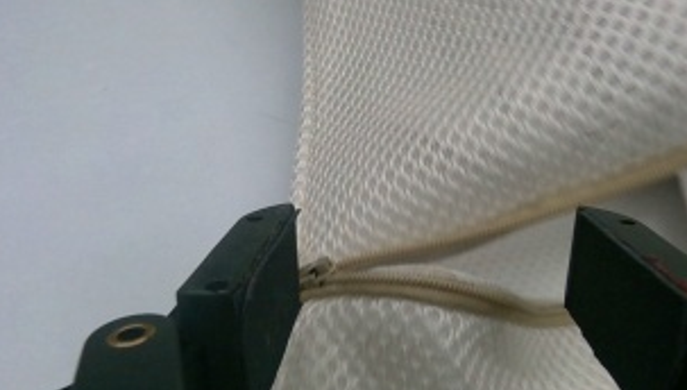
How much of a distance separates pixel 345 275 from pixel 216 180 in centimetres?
10.4

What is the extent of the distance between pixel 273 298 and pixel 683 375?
0.063m

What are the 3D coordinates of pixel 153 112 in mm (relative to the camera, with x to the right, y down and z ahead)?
(-83, -36, 226)

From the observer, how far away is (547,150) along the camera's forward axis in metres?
0.114

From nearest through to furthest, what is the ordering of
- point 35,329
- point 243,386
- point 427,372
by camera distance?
1. point 243,386
2. point 427,372
3. point 35,329

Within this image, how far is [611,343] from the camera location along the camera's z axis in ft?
0.254

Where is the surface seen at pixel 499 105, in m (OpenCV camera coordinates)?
(0.044, -0.025, 0.135)

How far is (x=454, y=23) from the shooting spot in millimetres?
153

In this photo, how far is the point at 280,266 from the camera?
87 mm

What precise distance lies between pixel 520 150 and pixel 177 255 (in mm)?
114

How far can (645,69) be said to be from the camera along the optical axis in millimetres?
120

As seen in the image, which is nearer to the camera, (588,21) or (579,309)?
(579,309)

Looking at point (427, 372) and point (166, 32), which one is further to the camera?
point (166, 32)

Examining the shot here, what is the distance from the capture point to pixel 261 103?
0.745 ft

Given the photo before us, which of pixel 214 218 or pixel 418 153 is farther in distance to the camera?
pixel 214 218

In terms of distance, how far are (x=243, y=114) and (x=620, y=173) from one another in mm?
159

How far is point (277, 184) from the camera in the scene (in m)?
0.190

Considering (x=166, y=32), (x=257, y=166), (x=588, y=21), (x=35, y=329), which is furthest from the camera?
(x=166, y=32)

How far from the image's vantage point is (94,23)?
0.287 metres

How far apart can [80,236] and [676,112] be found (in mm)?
181

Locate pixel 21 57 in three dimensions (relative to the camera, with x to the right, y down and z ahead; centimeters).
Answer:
(-15.9, -6.8, 26.0)

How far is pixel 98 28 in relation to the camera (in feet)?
0.928
